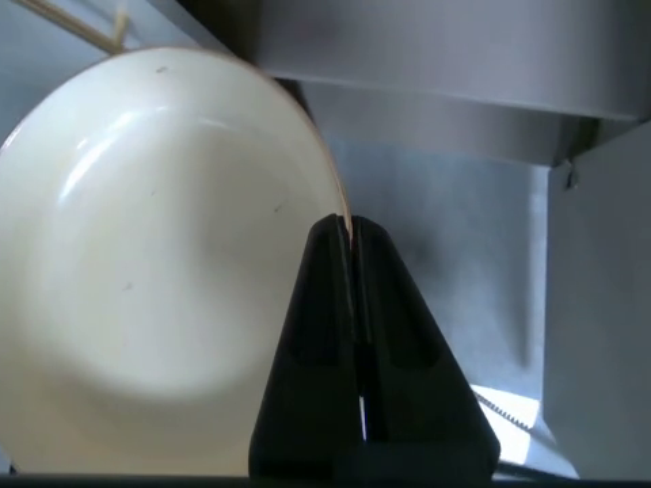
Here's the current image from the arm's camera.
**The spot at [25, 260] is how far from the camera?**
178 mm

**Tell me the distance between the spot at [54, 182] and the spot at [339, 103].**
556 mm

**Which has more distance from the camera: the spot at [189, 76] or the spot at [487, 198]?**
the spot at [487, 198]

**For this image, determine the depth of the spot at [14, 363].**
168 mm

**Depth ordering question: the spot at [50, 446] in front of the spot at [339, 103] relative to the camera?**
yes

**What's the spatial distance between the spot at [25, 260] and the spot at [50, 446]?**
73 mm

**What's the camera depth reading for the spot at [54, 182]?**
180 mm

